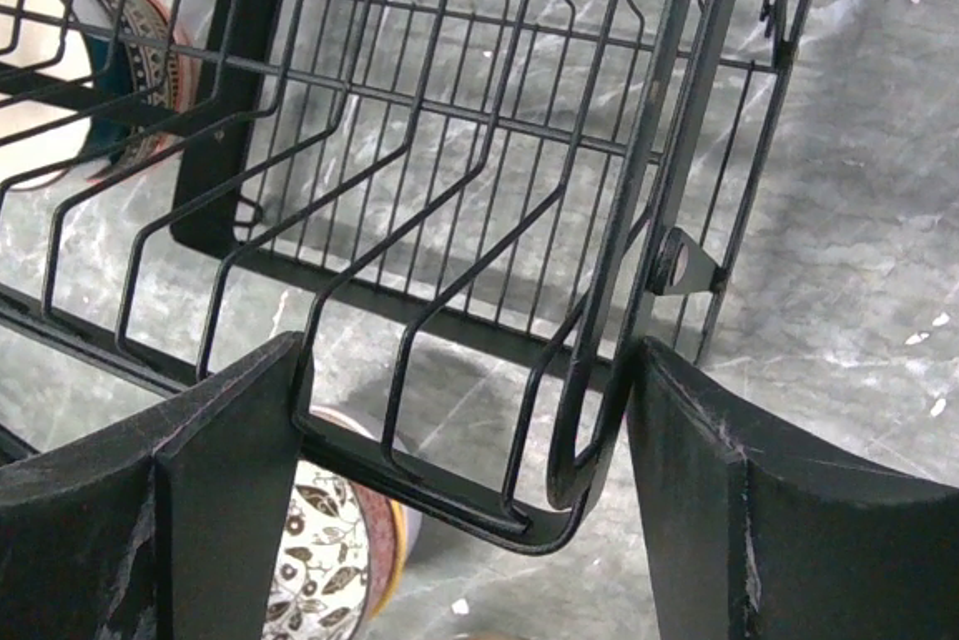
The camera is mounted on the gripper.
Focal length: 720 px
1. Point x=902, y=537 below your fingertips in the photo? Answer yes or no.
Yes.
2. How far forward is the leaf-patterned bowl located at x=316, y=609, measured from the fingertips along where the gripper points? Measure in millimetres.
About 15 mm.
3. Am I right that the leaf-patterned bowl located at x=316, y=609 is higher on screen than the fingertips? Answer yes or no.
No.
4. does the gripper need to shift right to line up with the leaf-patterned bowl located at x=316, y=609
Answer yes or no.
No
